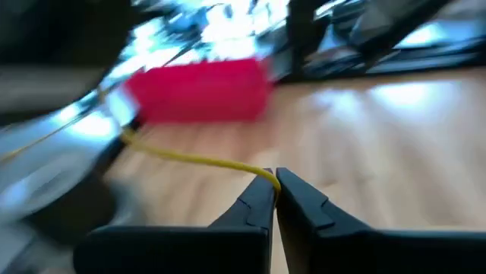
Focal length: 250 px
Judging by the image, how wide do you think the blurred red bin located at 201,91 is?
1. 21.8 cm
2. 12.9 cm
Answer: 2.
How much does the blurred red bin located at 201,91 measure along its longest side?
1. 51.7 cm
2. 29.0 cm
Answer: 2.
Is the blurred red bin located at 201,91 or the wooden table located at 395,144 the nearer one?
1. the blurred red bin
2. the wooden table
Answer: 2.
